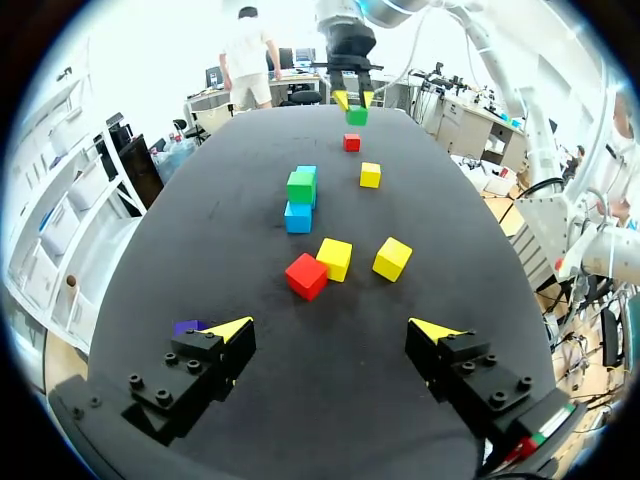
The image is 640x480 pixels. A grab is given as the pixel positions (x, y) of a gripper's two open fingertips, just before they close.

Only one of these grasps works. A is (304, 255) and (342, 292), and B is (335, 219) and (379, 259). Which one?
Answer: A

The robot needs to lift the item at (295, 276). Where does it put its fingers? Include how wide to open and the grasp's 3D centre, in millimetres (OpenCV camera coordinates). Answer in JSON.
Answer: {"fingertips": [[311, 253], [348, 287]], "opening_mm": 58, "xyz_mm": [-1, 26, 226]}

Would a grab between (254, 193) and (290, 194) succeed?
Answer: No

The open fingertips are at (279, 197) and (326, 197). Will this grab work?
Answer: Yes

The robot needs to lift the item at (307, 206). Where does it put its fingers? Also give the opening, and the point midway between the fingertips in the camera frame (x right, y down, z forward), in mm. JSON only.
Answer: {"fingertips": [[280, 203], [321, 203]], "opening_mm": 53, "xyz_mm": [-37, -53, 262]}

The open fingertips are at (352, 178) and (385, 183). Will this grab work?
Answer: Yes

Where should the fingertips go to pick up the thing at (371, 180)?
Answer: [[354, 177], [384, 181]]

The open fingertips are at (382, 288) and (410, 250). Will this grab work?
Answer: Yes

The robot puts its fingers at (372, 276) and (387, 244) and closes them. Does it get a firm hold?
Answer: Yes

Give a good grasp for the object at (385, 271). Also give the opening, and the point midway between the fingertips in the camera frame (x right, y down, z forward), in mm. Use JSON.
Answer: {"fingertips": [[370, 253], [410, 275]], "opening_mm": 53, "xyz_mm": [68, 22, 231]}

